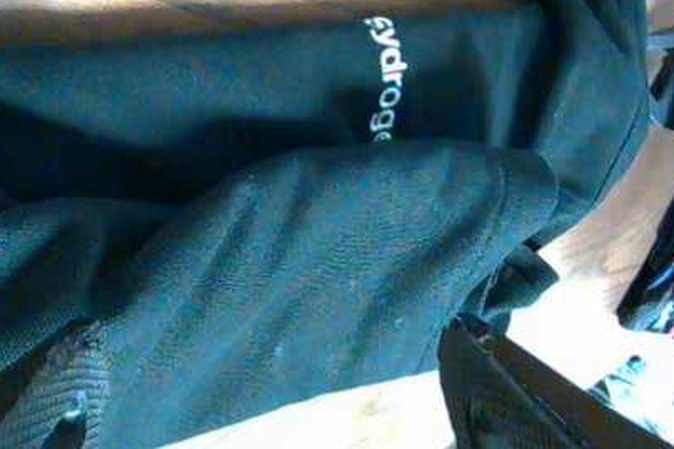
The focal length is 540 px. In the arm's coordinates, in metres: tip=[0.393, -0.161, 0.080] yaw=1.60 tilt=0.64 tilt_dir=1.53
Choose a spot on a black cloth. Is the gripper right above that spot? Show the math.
Black cloth: pixel (140, 189)
Going straight down, the gripper lands at: (106, 162)
Offset right in the picture: about 0.009 m
Offset up in the picture: about -0.011 m
Picture right, in the arm's axes = (cos(yaw), sin(yaw)) = (cos(1.60), sin(1.60)) = (-0.029, 1.000)
Picture up, in the arm's axes = (-sin(yaw), cos(yaw)) = (-1.000, -0.029)
Move = offset right * picture right + offset up * picture up = 0.009 * (-0.029, 1.000) + (-0.011) * (-1.000, -0.029) = (0.011, 0.009) m
Target = tip + move = (0.393, -0.161) + (0.011, 0.009) = (0.404, -0.152) m
Length of the move = sqrt(0.011^2 + 0.009^2) = 0.014 m
Lined up (within 0.02 m)? 0.014 < 0.02, so yes
